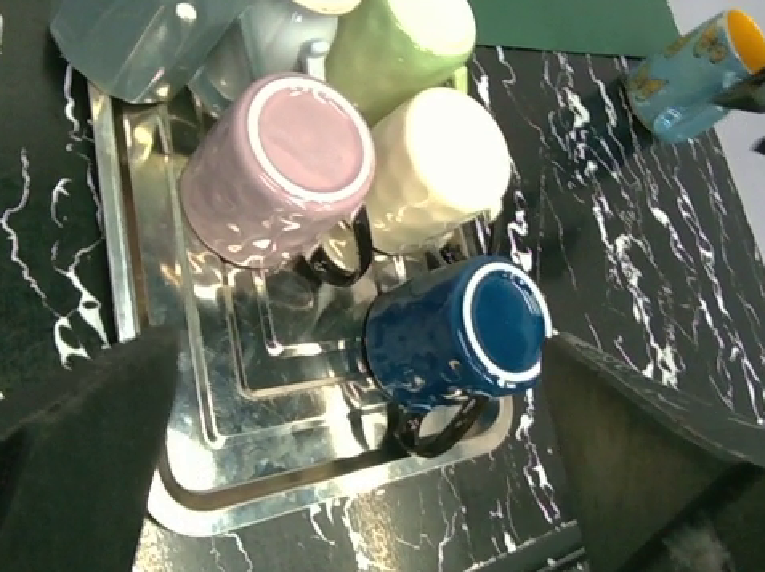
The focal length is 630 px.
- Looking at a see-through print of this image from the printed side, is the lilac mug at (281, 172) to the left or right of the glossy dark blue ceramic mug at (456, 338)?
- left
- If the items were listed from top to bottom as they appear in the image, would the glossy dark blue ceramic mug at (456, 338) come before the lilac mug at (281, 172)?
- no
